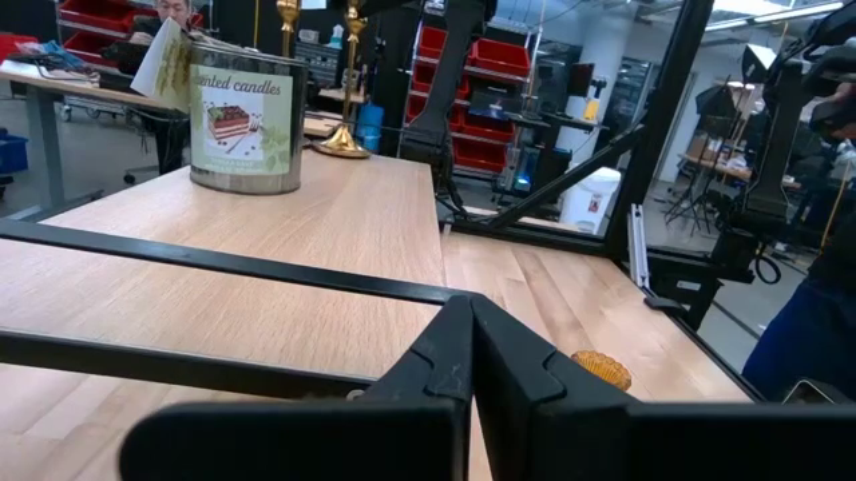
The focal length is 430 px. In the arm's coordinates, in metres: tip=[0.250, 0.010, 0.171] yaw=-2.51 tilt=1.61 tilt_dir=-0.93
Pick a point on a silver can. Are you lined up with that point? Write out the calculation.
Silver can: pixel (248, 84)
Where the gripper would land if lowered straight down: (442, 435)
Error right in the picture ≈ -0.137 m
Error up in the picture ≈ 0.190 m
Picture right, in the arm's axes = (cos(yaw), sin(yaw)) = (cos(-2.51), sin(-2.51)) = (-0.807, -0.590)
Picture up, in the arm's axes = (-sin(yaw), cos(yaw)) = (0.590, -0.807)
Move = error right × picture right + error up × picture up = -0.137 × (-0.807, -0.590) + 0.190 × (0.590, -0.807) = (0.223, -0.073) m
Goal = tip + move = (0.250, 0.010) + (0.223, -0.073) = (0.473, -0.063) m
Length of the move = √(0.223² + (-0.073)²) = 0.235 m
Lined up (within 0.02 m)? 0.235 ≥ 0.02, so no
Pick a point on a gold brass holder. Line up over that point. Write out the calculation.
Gold brass holder: pixel (340, 146)
Where the gripper would land if lowered straight down: (442, 435)
Error right in the picture ≈ -0.114 m
Error up in the picture ≈ 0.387 m
Picture right, in the arm's axes = (cos(yaw), sin(yaw)) = (cos(-2.51), sin(-2.51)) = (-0.807, -0.590)
Picture up, in the arm's axes = (-sin(yaw), cos(yaw)) = (0.590, -0.807)
Move = error right × picture right + error up × picture up = -0.114 × (-0.807, -0.590) + 0.387 × (0.590, -0.807) = (0.320, -0.245) m
Goal = tip + move = (0.250, 0.010) + (0.320, -0.245) = (0.570, -0.235) m
Length of the move = √(0.320² + (-0.245)²) = 0.403 m
Lined up already (within 0.02 m)? 0.403 ≥ 0.02, so no
